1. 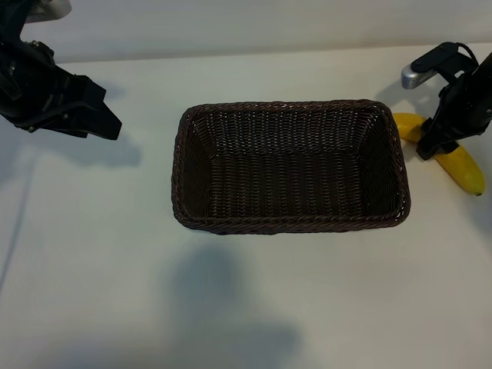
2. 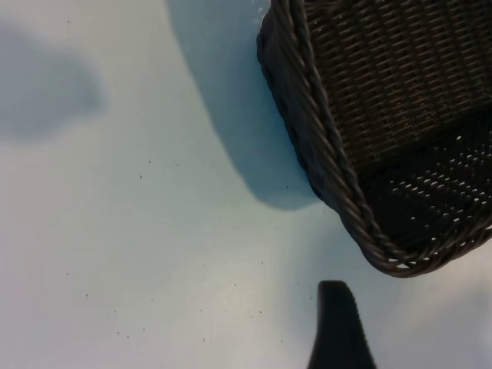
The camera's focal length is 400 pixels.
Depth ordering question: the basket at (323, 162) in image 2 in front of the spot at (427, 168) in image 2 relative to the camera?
yes
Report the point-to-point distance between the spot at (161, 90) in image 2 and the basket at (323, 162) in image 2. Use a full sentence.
From the spot at (161, 90) in image 2 to the basket at (323, 162) in image 2 it is 10.7 cm.
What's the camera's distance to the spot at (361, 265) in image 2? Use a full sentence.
The camera sees the spot at (361, 265) in image 2 at a depth of 30.3 cm.
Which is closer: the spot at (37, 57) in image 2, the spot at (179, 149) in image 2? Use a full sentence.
From the camera's viewpoint, the closer of the spot at (37, 57) in image 2 and the spot at (179, 149) in image 2 is the spot at (37, 57) in image 2.
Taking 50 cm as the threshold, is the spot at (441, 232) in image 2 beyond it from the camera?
no
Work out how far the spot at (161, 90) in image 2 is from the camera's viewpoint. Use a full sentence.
The estimated depth of the spot at (161, 90) in image 2 from the camera is 23.8 cm.
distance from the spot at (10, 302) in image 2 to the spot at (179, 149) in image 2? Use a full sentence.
The Euclidean distance from the spot at (10, 302) in image 2 to the spot at (179, 149) in image 2 measures 12.3 cm.
